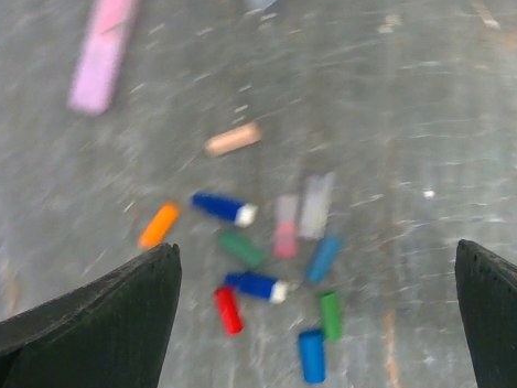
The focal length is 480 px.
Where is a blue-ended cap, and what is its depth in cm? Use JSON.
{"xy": [310, 338], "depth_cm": 30.4}
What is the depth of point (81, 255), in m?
0.329
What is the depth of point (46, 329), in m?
0.083
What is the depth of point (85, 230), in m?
0.328
